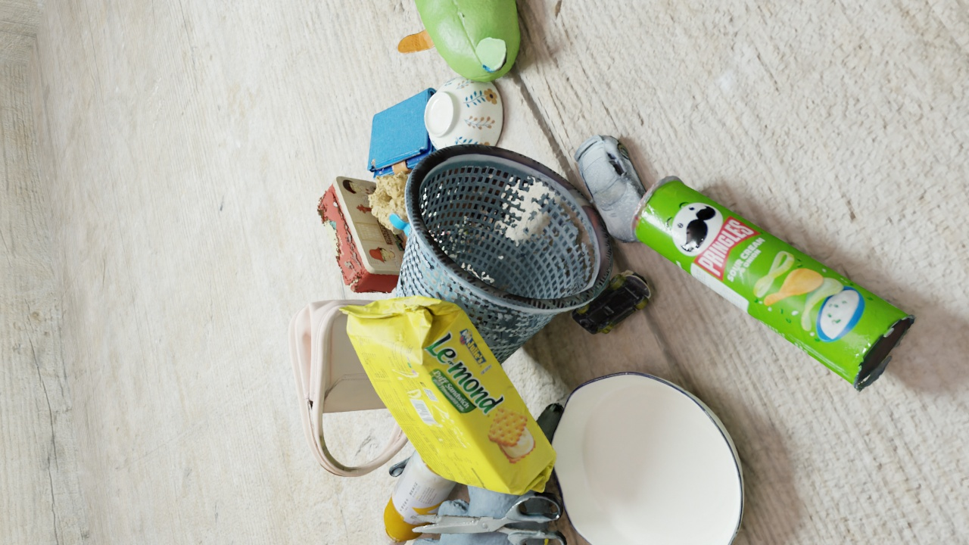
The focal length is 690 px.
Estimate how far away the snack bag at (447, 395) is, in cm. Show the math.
Edges: (384, 299), (516, 495)
True size across the view ≈ 24.1 cm
Apparent size = √((516 − 384)² + (495 − 299)²) = 236 px
Depth = focal length × true size / apparent size = 690 × 24.1 / 236 = 70.5 cm
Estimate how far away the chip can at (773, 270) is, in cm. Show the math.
Edges: (636, 208), (890, 358)
True size across the view ≈ 25.3 cm
Apparent size = √((890 − 636)² + (358 − 208)²) = 295 px
Depth = focal length × true size / apparent size = 690 × 25.3 / 295 = 59.2 cm
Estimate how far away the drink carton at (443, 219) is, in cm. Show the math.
Edges: (422, 187), (458, 262)
True size across the view ≈ 10.5 cm
Apparent size = √((458 − 422)² + (262 − 187)²) = 83 px
Depth = focal length × true size / apparent size = 690 × 10.5 / 83 = 87.3 cm
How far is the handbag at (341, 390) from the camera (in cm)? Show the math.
Edges: (320, 301), (365, 474)
True size across the view ≈ 23.5 cm
Apparent size = √((365 − 320)² + (474 − 301)²) = 179 px
Depth = focal length × true size / apparent size = 690 × 23.5 / 179 = 90.6 cm
